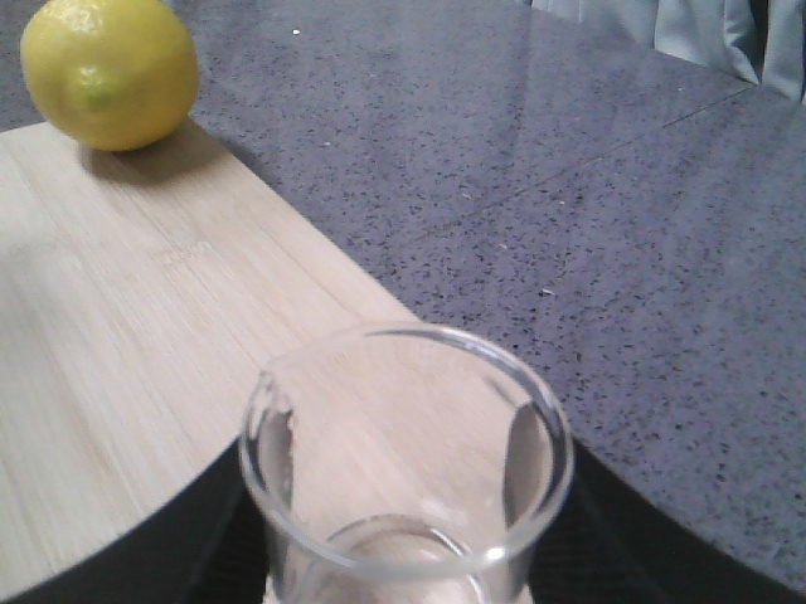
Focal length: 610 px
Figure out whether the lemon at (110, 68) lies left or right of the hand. Left
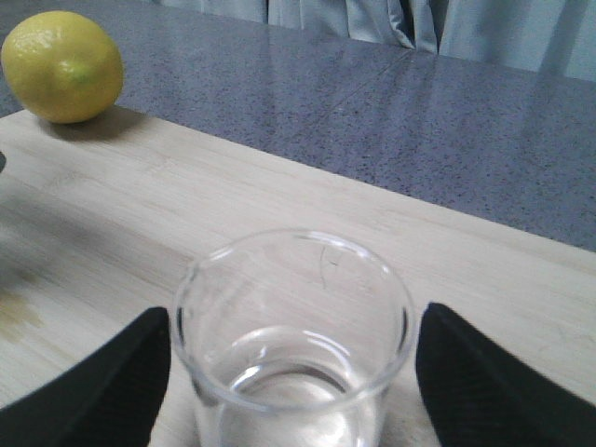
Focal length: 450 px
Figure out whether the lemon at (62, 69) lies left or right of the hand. Left
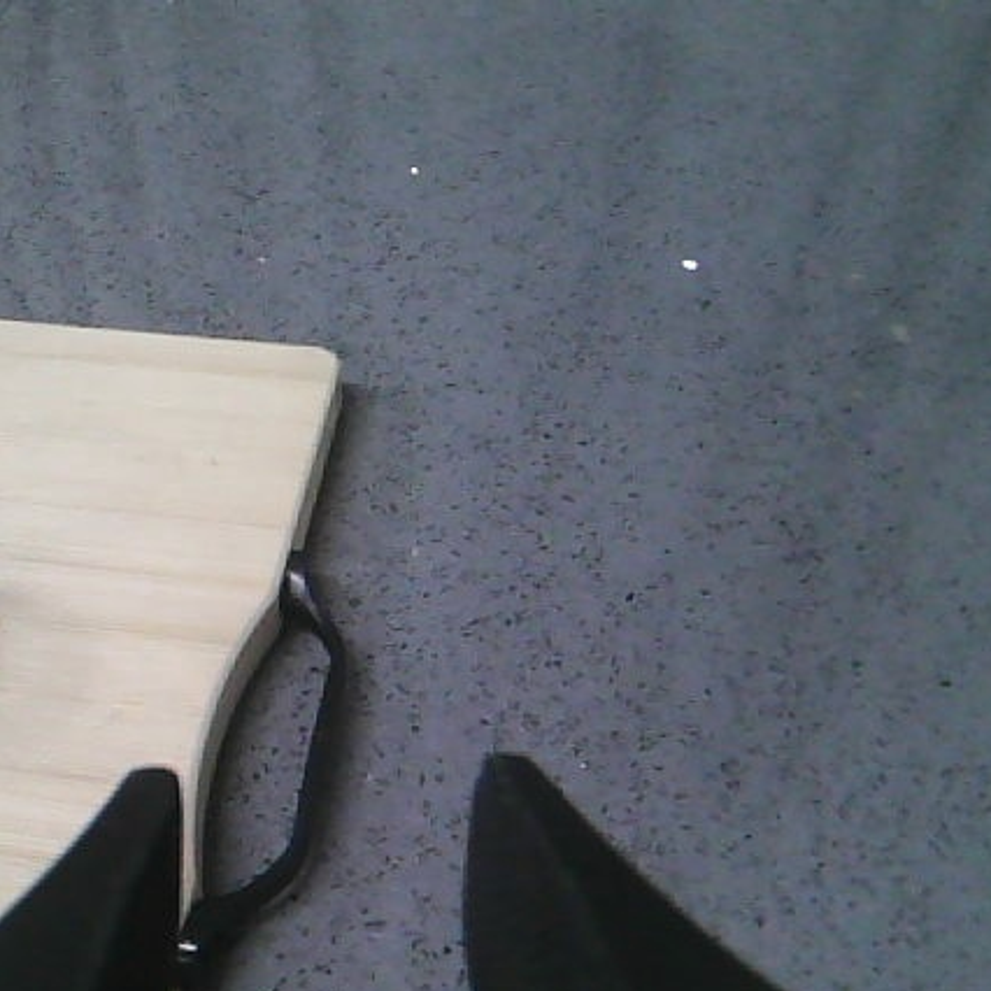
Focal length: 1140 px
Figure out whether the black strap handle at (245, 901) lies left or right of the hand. Left
